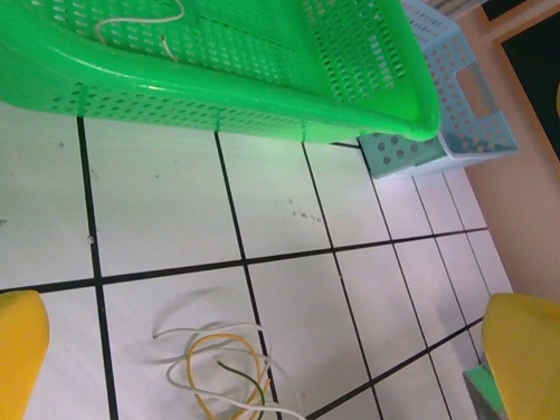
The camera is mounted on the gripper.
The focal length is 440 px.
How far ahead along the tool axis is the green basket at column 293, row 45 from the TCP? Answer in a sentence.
Along where the gripper points, the separation between its tips and the green basket at column 293, row 45 is 14.5 in.
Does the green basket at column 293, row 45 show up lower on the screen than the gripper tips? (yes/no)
No.
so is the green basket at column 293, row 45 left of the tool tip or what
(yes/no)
No.
